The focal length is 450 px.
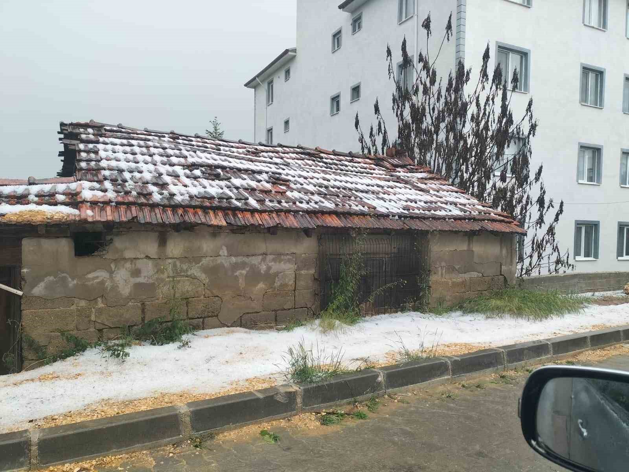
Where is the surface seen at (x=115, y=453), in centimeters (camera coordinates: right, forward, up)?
(-149, 341, -164)

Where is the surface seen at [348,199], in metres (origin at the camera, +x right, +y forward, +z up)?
(0.59, 7.76, 0.63)

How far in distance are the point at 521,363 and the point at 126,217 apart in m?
5.32

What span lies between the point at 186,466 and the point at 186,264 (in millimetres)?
3047

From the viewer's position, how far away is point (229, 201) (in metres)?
6.33

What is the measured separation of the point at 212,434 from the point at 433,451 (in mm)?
1816

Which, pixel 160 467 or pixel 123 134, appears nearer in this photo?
pixel 160 467

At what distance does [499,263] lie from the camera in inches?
360

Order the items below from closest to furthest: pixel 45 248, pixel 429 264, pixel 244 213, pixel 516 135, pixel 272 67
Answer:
pixel 45 248
pixel 244 213
pixel 429 264
pixel 516 135
pixel 272 67

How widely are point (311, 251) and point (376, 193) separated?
224 centimetres

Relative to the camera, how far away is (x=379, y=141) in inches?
647

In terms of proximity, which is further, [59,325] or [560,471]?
[59,325]

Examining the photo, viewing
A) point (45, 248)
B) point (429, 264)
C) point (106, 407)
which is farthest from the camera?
point (429, 264)

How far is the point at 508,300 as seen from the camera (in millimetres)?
8352

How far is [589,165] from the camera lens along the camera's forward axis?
56.9 ft

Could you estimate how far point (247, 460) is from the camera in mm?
3404

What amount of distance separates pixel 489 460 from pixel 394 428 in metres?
0.84

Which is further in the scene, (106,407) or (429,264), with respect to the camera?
(429,264)

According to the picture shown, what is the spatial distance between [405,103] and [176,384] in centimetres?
1230

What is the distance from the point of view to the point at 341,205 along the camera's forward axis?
7.29m

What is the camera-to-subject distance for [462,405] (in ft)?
15.1

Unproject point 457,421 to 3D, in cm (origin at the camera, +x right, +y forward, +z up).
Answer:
(132, 419, -171)

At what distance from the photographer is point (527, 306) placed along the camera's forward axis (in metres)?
8.20
